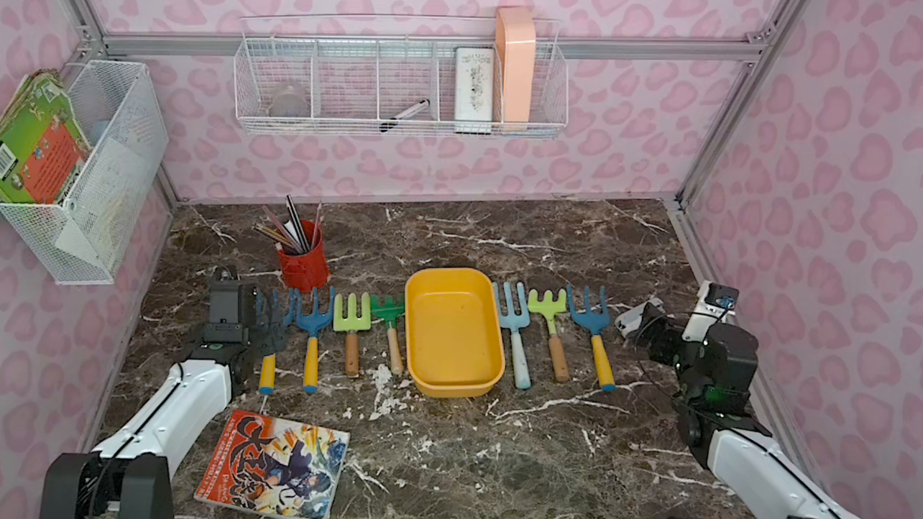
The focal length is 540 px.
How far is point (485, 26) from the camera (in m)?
0.960
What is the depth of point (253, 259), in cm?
113.9
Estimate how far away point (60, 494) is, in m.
0.430
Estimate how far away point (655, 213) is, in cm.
121.1
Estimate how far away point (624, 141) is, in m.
1.164
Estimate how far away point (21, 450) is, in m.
0.799
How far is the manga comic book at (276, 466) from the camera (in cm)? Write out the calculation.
Edge pixels: (213, 452), (340, 481)
True span ≈ 21.0 cm
Apparent span = √((340 − 213)² + (481 − 452)²) = 130 px
Distance = focal length × true span ÷ apparent span = 540 × 21.0 ÷ 130 = 87.2 cm
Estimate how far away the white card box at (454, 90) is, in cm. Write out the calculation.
Edge pixels: (454, 133), (455, 48)
True span ≈ 15.0 cm
Apparent span = √((455 − 454)² + (133 − 48)²) = 85 px
Distance = focal length × true span ÷ apparent span = 540 × 15.0 ÷ 85 = 95.3 cm
